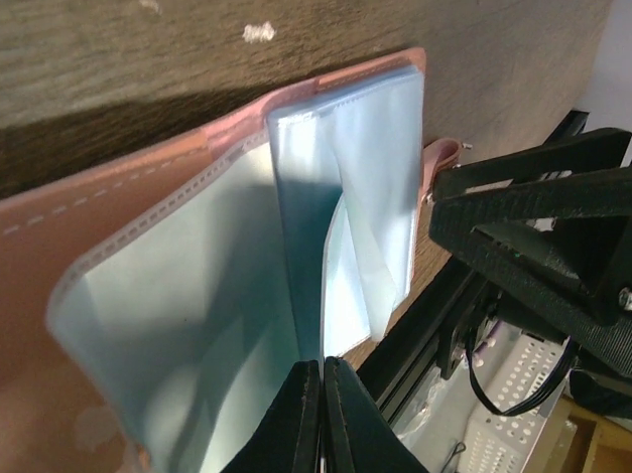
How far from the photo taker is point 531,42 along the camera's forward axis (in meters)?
0.238

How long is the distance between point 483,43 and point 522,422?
1.730 ft

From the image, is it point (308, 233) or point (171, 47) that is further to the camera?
point (308, 233)

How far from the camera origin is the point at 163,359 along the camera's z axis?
3.11 inches

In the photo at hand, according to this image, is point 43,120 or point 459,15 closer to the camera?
point 43,120

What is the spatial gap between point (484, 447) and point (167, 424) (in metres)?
0.596

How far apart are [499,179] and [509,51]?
0.089m

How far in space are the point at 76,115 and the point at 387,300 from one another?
11.3cm

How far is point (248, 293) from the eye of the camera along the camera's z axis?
0.094 m

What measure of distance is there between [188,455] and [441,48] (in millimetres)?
162

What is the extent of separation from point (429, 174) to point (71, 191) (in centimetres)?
14.9

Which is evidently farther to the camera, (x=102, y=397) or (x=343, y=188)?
(x=343, y=188)

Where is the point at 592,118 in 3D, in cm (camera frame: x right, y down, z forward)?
(36.3, -15.6, 51.1)

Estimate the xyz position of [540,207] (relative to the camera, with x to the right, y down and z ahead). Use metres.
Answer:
(0.070, -0.009, 0.121)

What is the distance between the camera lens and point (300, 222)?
0.104 meters

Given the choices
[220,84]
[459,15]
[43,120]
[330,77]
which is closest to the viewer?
[43,120]

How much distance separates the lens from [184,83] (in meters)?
0.078

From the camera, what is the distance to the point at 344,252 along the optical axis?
0.122 m

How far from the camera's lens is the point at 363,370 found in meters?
0.219

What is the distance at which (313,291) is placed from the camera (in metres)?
0.115

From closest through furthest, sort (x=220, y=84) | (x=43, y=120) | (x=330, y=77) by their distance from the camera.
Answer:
(x=43, y=120) → (x=220, y=84) → (x=330, y=77)

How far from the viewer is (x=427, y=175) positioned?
0.577 feet

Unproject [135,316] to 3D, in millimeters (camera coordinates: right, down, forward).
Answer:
(-32, 14, 71)
